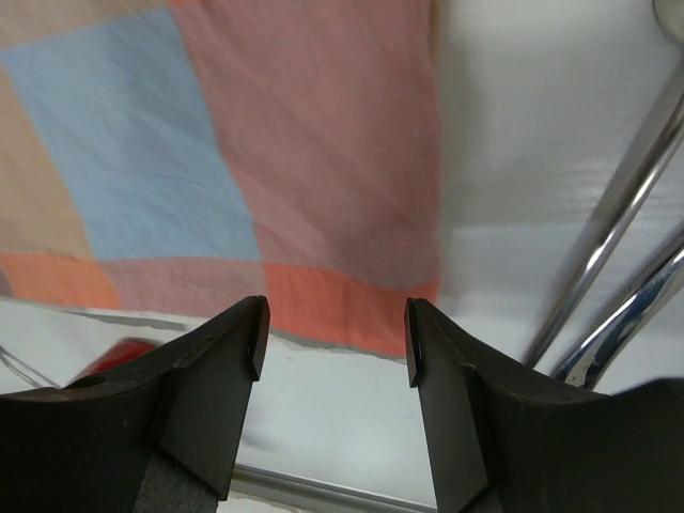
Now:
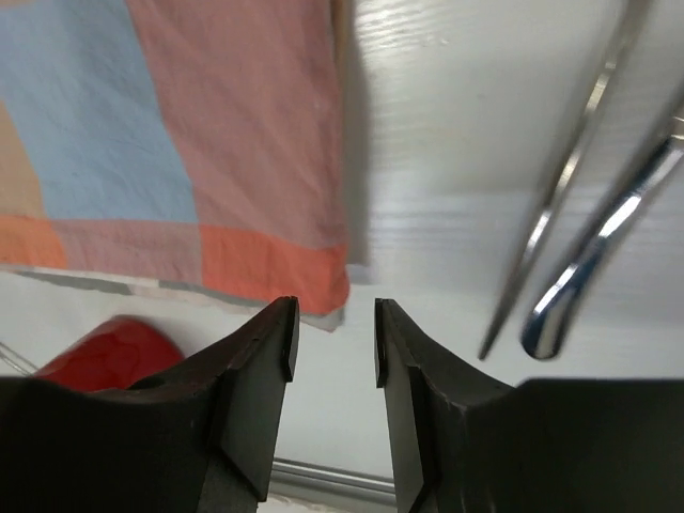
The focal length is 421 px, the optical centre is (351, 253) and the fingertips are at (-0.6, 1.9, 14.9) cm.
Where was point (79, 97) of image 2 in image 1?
[125, 132]
